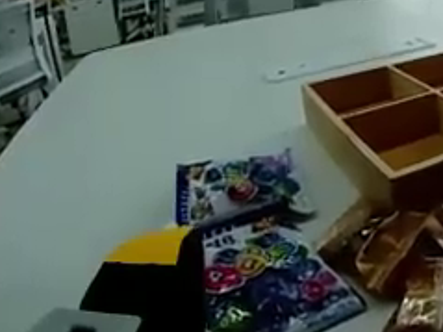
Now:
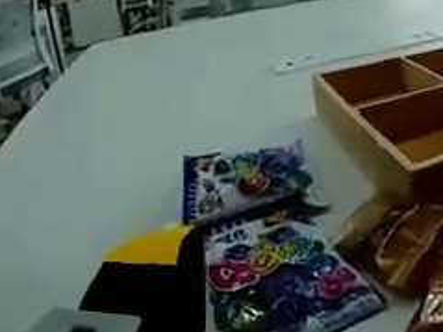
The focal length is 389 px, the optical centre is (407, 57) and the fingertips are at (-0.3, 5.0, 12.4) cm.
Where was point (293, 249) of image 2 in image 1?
[278, 253]
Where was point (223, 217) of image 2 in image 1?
[213, 223]
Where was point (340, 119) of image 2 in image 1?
[327, 128]
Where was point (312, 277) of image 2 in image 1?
[295, 280]
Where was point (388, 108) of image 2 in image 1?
[372, 117]
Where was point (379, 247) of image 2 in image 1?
[359, 252]
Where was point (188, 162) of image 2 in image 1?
[180, 170]
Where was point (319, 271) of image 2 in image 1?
[303, 275]
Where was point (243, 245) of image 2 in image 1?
[232, 250]
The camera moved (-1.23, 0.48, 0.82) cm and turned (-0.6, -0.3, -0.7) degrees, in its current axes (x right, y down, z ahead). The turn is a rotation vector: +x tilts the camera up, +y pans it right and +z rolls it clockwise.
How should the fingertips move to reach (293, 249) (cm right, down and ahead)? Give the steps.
Match in image 1: (278, 253)
Lens distortion: too large to triangulate
Estimated depth ≈ 19.9 cm
Right of the camera ≈ -6.6 cm
Down from the camera ≈ 11.1 cm
From the fingertips = (right, down, depth) − fingertips = (-6.6, 11.1, 19.9) − (-0.3, 5.0, 12.4) = (-6.3, 6.1, 7.5) cm
Would closing now pinch that exact spot? no
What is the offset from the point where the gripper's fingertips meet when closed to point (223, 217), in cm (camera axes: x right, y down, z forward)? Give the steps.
Match in image 1: (213, 223)
Lens distortion: too large to triangulate
Estimated depth ≈ 22.0 cm
Right of the camera ≈ -12.1 cm
Down from the camera ≈ 10.5 cm
From the fingertips = (right, down, depth) − fingertips = (-12.1, 10.5, 22.0) − (-0.3, 5.0, 12.4) = (-11.8, 5.5, 9.6) cm
Would closing now pinch that exact spot? no
